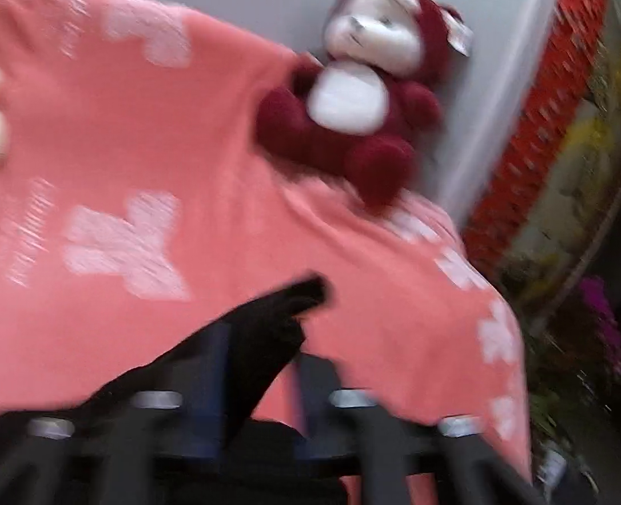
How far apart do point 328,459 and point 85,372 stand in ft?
1.306

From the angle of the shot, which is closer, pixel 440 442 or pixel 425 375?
pixel 440 442

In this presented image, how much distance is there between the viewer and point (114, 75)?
62.7 cm

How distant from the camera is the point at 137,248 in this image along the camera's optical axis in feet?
1.978

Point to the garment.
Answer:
(290, 301)

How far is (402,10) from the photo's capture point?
694 mm

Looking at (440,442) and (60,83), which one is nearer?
(440,442)

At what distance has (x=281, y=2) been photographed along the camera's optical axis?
0.883 metres

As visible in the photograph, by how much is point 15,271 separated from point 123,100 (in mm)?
444

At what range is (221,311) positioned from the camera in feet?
1.919

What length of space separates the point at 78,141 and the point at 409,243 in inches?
28.23

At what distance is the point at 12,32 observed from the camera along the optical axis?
18.41 inches

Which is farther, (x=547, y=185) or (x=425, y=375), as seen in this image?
(x=547, y=185)

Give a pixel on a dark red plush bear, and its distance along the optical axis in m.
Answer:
(358, 106), 0.766 m

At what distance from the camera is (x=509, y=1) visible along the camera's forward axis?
0.624m

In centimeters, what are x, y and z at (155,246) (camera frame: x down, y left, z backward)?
(-1.0, 29.3, -63.0)

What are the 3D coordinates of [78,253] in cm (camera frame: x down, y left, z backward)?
(0.4, 40.5, -52.6)

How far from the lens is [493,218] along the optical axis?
36.33 inches

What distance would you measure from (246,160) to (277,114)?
0.135 metres
